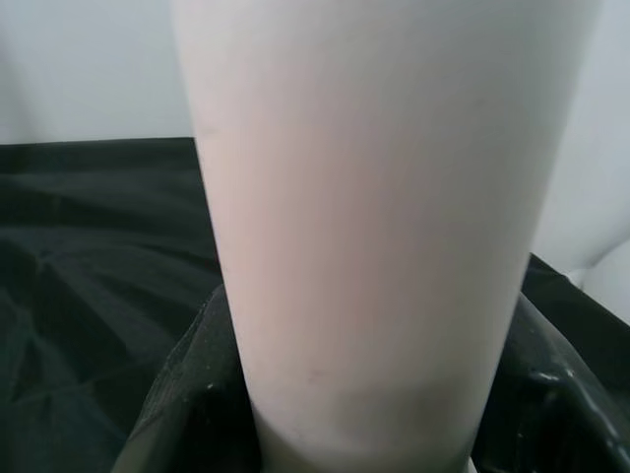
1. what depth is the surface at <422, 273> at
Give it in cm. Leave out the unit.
5.4
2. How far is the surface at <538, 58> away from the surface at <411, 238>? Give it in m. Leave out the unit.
0.026
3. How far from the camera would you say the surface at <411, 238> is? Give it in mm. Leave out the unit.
52
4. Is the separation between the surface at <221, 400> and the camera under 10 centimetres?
yes
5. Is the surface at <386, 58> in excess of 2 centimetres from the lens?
yes
